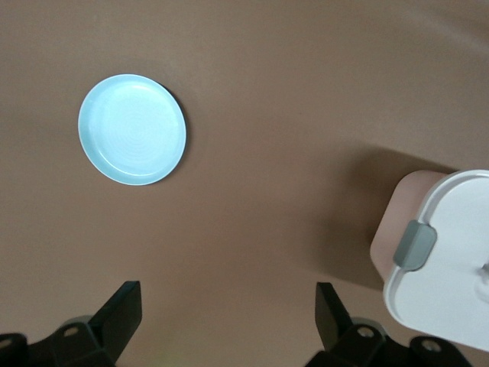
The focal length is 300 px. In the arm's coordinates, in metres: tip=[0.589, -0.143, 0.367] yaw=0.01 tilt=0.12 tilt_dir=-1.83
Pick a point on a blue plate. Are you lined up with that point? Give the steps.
Blue plate: pixel (132, 129)
Going straight down, the gripper lands at: (247, 179)
Offset right in the image: about -0.198 m
Offset up in the image: about 0.092 m
Image right, in the arm's axes = (cos(yaw), sin(yaw)) = (cos(0.01), sin(0.01)) = (1.000, 0.010)
Image up, in the arm's axes = (-sin(yaw), cos(yaw)) = (-0.010, 1.000)
Move = offset right * image right + offset up * image up = -0.198 * (1.000, 0.010) + 0.092 * (-0.010, 1.000) = (-0.199, 0.090) m
Target = tip + move = (0.589, -0.143) + (-0.199, 0.090) = (0.390, -0.053) m
Length of the move = sqrt((-0.199)^2 + 0.090^2) = 0.218 m
Lined up (within 0.02 m)? 0.218 >= 0.02, so no
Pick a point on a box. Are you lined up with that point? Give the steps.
Box: pixel (444, 260)
Going straight down, the gripper lands at: (247, 179)
Offset right in the image: about 0.260 m
Offset up in the image: about -0.085 m
Image right, in the arm's axes = (cos(yaw), sin(yaw)) = (cos(0.01), sin(0.01)) = (1.000, 0.010)
Image up, in the arm's axes = (-sin(yaw), cos(yaw)) = (-0.010, 1.000)
Move = offset right * image right + offset up * image up = 0.260 * (1.000, 0.010) + (-0.085) * (-0.010, 1.000) = (0.261, -0.082) m
Target = tip + move = (0.589, -0.143) + (0.261, -0.082) = (0.850, -0.225) m
Length of the move = sqrt(0.261^2 + (-0.082)^2) = 0.274 m
Lined up (within 0.02 m)? 0.274 >= 0.02, so no
